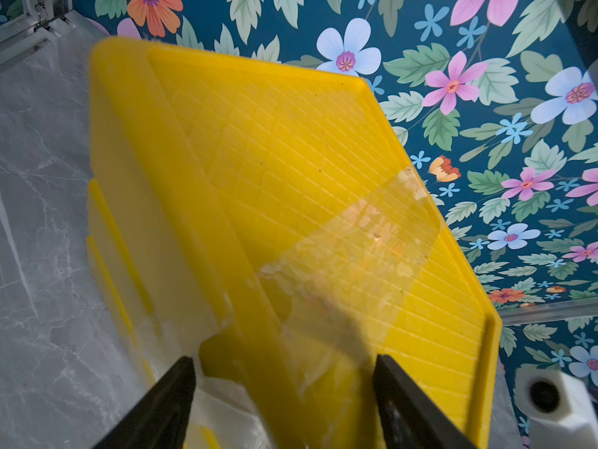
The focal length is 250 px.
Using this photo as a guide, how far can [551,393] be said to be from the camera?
0.179 meters

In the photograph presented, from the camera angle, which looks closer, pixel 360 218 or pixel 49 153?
pixel 360 218

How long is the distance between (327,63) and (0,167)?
1.204 feet

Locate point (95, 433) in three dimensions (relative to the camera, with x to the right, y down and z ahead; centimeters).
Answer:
(-16.3, 15.7, 19.2)

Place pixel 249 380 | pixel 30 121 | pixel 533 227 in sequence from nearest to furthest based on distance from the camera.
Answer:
pixel 249 380 → pixel 30 121 → pixel 533 227

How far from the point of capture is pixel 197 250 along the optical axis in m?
0.069

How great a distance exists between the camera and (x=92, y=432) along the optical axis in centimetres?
19.1

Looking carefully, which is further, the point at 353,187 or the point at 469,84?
the point at 469,84

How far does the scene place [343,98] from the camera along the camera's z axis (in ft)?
0.547

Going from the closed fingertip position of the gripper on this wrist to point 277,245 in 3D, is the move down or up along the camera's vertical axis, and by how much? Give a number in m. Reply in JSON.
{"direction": "up", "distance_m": 0.044}

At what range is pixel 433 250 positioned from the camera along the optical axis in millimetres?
167

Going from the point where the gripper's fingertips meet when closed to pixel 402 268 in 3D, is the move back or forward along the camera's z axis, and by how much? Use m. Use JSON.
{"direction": "forward", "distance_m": 0.037}

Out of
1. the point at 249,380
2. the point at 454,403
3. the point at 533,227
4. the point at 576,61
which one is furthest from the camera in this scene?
the point at 533,227

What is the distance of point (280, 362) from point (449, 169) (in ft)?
1.569

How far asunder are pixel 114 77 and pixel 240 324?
0.083 metres

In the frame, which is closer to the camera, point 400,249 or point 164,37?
point 400,249

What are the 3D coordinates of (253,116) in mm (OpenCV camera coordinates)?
(-20, -42, 105)

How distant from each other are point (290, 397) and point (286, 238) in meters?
0.045

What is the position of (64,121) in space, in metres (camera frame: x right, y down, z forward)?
(-0.257, -0.106, 0.264)

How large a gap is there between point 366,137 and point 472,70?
27.4 centimetres

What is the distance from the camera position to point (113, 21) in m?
0.334

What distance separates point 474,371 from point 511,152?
1.301 ft

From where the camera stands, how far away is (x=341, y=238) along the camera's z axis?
0.359 ft

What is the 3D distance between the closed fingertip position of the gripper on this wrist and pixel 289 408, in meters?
0.030

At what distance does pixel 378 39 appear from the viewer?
31.5 centimetres

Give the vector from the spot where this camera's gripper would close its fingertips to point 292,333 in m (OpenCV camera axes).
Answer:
(0.002, -0.020, -0.019)

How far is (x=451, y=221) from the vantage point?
0.539m
